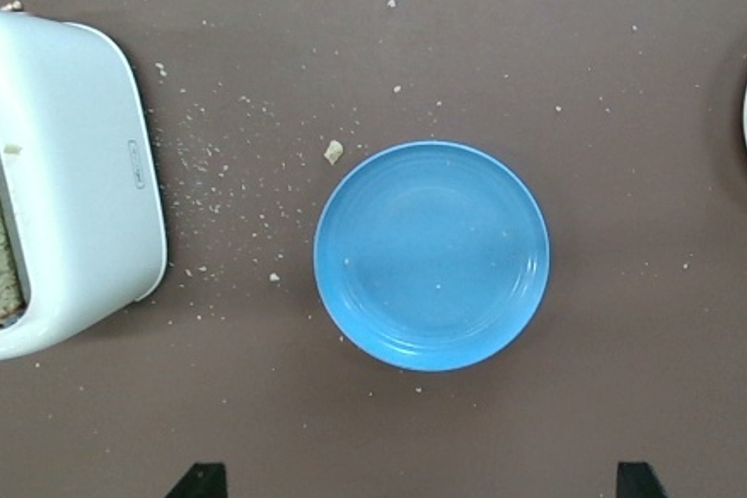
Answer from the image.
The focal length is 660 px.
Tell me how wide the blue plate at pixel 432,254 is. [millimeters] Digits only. 198
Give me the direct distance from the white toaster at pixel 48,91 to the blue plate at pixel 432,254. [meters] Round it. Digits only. 0.31
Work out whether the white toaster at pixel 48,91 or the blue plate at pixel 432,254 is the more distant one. blue plate
